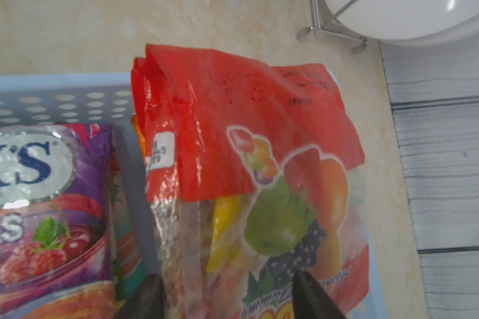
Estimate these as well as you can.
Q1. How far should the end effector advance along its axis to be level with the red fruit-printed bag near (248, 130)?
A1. 2.7 centimeters

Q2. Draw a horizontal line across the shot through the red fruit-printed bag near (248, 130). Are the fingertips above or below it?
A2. below

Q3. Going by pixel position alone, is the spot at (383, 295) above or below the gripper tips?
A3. below

